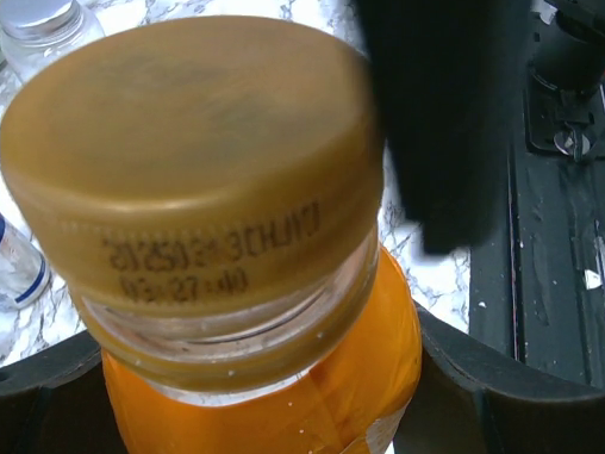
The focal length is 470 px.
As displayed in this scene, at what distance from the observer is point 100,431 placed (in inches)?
3.29

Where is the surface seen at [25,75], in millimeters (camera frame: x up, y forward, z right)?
(109, 332, -199)

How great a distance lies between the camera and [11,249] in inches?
11.97

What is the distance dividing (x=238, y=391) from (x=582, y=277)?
368mm

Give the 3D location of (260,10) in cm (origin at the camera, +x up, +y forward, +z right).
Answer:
(24.4, 52.6, -4.8)

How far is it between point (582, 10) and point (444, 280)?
24.1 centimetres

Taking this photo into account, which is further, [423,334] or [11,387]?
[423,334]

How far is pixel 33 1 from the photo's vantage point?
12.51 inches

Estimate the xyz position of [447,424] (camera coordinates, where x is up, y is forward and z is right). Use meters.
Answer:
(-0.033, 0.078, 0.024)

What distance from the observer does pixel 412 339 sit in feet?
0.27

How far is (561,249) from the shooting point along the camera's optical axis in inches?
14.37

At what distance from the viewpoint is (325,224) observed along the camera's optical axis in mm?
45

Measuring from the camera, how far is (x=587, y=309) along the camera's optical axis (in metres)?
0.34

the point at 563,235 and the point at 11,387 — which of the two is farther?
the point at 563,235

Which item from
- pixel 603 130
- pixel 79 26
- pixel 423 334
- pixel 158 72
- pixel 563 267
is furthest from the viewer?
pixel 603 130

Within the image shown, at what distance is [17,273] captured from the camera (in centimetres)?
31.5

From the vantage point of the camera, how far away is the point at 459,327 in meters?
0.33

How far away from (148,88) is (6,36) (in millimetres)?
349

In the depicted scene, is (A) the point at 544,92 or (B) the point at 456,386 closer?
(B) the point at 456,386

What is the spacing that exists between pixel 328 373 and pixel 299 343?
1.1 centimetres

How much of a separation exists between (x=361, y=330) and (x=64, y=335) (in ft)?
1.05

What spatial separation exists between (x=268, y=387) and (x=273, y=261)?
0.02 meters

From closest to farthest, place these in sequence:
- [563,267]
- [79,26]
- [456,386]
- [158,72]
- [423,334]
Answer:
[158,72]
[456,386]
[423,334]
[79,26]
[563,267]
